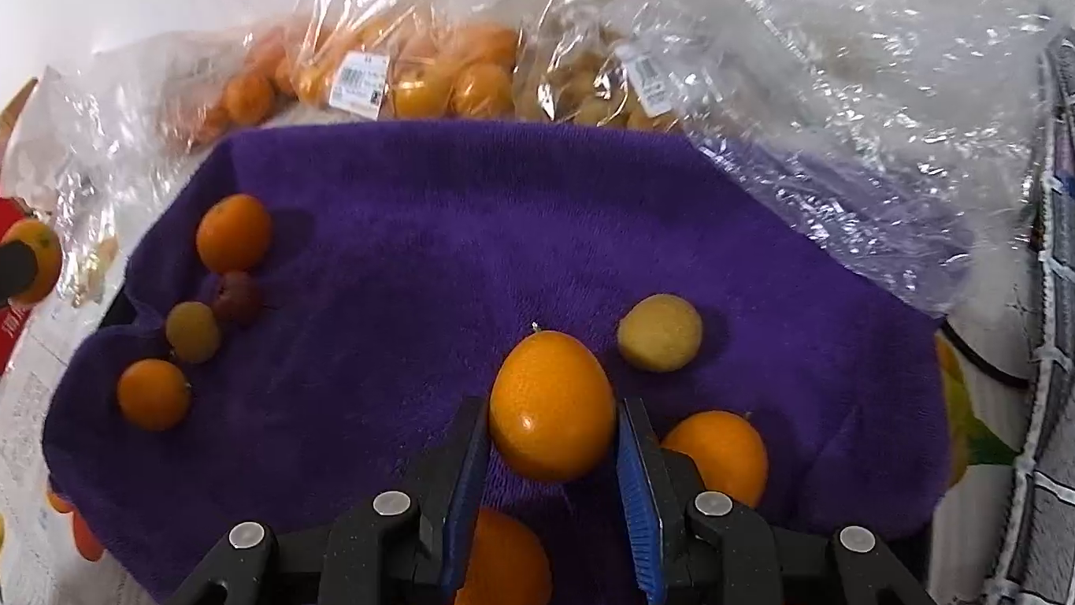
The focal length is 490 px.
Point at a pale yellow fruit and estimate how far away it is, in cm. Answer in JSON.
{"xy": [659, 332], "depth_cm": 14.0}
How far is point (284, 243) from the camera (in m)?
0.210
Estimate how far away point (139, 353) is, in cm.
16.6
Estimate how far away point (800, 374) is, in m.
0.140
